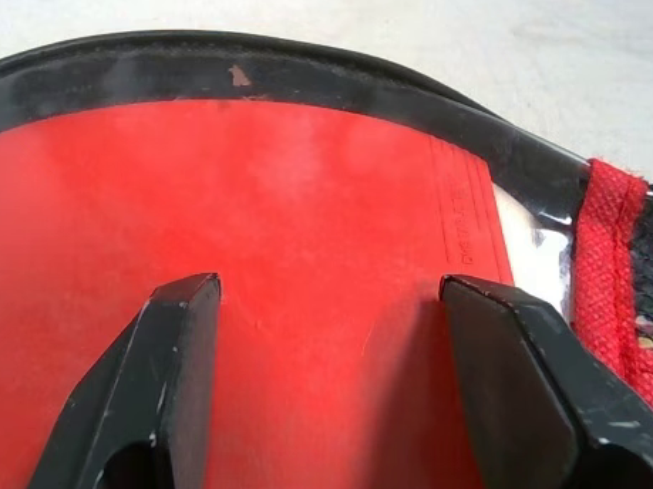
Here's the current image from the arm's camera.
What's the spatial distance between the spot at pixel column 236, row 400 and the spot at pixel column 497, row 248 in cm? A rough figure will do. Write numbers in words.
Six centimetres.
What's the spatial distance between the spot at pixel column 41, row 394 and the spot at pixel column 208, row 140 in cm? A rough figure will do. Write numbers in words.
Seven centimetres.
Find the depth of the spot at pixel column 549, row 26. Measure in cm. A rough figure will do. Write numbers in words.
Twenty centimetres.
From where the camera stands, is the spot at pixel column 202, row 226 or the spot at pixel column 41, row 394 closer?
The spot at pixel column 41, row 394.
